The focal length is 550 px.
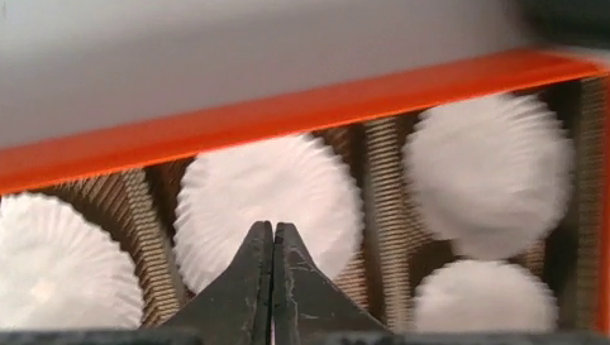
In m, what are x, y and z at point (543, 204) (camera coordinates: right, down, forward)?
(0.123, 0.016, 0.287)

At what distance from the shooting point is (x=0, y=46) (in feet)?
0.757

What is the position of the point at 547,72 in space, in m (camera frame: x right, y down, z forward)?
(0.101, -0.042, 0.230)

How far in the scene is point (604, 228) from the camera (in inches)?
10.49

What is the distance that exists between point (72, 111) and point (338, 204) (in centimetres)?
13.3

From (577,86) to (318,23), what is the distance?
0.400 ft

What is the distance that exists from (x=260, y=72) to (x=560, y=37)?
0.145 metres

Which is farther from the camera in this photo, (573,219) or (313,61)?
(573,219)

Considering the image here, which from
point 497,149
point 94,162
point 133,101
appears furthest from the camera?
point 497,149

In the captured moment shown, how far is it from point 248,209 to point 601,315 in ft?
0.614

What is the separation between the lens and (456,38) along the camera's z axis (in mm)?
271

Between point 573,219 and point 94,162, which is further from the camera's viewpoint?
point 573,219

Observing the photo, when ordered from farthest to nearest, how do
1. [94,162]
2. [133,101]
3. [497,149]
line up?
1. [497,149]
2. [133,101]
3. [94,162]

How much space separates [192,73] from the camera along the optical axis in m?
0.251

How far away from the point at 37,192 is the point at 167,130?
70 millimetres

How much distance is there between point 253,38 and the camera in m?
0.252

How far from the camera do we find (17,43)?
232 mm

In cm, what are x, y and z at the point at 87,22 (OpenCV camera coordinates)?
(-9.6, -6.6, 23.5)

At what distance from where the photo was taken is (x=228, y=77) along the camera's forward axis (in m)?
0.255

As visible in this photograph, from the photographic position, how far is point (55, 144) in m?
0.238

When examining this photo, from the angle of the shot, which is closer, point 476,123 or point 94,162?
point 94,162

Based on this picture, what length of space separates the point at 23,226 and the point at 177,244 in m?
0.071

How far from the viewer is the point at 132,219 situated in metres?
0.247
